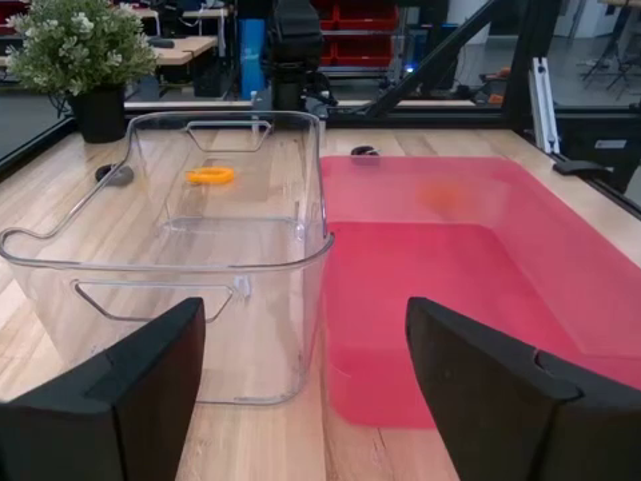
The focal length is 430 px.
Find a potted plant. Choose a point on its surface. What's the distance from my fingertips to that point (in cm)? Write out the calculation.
Where the fingertips would meet: pixel (309, 320), depth ≈ 11.0 cm
Potted plant: pixel (86, 52), depth ≈ 57.8 cm
Forward = object depth - fingertip depth = 57.8 - 11.0 = 46.8 cm
Right of the fingertips ≈ -25.7 cm
Down from the fingertips ≈ -27.8 cm
Straight-line distance = √(forward² + right² + down²) = √(46.8² + (-25.7)² + (-27.8)²) = 60.2 cm
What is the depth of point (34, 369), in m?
0.287
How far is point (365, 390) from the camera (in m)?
0.233
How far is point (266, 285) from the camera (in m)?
0.197
